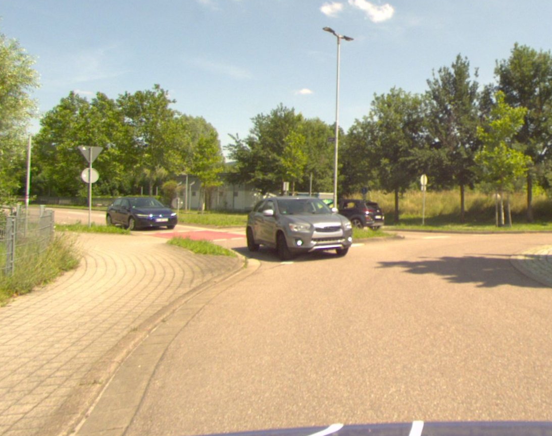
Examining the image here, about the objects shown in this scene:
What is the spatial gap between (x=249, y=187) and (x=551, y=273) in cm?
4552

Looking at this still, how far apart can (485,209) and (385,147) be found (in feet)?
31.5

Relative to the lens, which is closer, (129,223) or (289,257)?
(289,257)

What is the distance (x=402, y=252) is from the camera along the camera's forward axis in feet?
42.3

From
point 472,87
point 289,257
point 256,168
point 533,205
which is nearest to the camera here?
point 289,257

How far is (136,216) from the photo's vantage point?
2241cm

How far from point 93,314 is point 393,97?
30.4 metres

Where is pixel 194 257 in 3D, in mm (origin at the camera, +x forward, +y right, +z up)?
(13187, -1812, -983)

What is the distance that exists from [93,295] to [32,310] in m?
0.96

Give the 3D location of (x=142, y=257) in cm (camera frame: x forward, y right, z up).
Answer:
(1328, -303, -96)

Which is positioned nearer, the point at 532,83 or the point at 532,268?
the point at 532,268

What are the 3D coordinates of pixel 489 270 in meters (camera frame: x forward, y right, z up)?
(9.11, 4.57, -1.17)

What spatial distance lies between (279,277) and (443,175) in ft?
79.3

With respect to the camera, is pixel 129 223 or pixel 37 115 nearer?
pixel 37 115

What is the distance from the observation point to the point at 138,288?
30.0 ft

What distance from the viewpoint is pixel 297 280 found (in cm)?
939

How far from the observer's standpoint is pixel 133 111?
4907 cm

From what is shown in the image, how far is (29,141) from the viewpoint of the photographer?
14.6 metres

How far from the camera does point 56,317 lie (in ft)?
24.2

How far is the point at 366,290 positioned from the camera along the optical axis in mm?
7898

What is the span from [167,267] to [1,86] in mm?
8785

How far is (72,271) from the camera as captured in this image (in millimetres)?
10415

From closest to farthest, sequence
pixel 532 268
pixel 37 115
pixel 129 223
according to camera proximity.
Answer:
pixel 532 268 < pixel 37 115 < pixel 129 223
